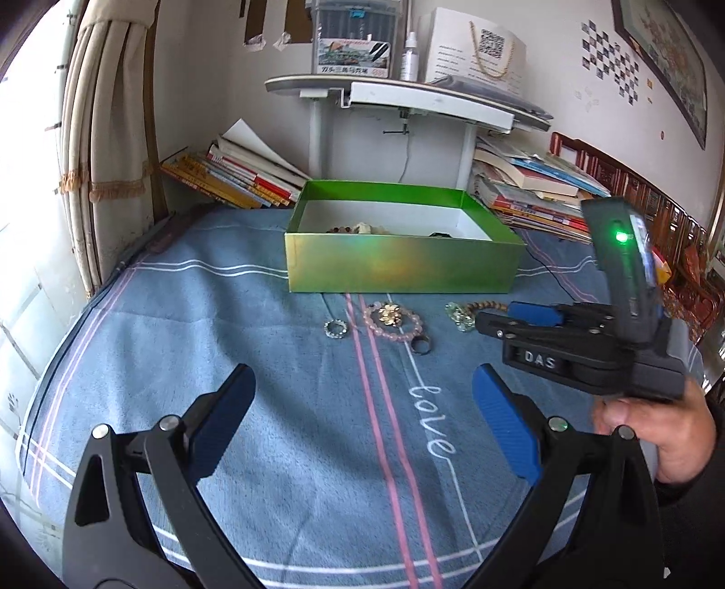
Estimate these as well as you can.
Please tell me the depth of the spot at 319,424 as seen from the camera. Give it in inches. approximately 7.2 in
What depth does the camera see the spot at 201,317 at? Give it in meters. approximately 0.254 m
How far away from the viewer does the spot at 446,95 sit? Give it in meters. approximately 0.300 m
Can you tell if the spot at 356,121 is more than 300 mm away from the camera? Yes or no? yes
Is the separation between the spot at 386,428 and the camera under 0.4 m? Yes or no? yes
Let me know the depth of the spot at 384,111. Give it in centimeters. approximately 54.5 cm
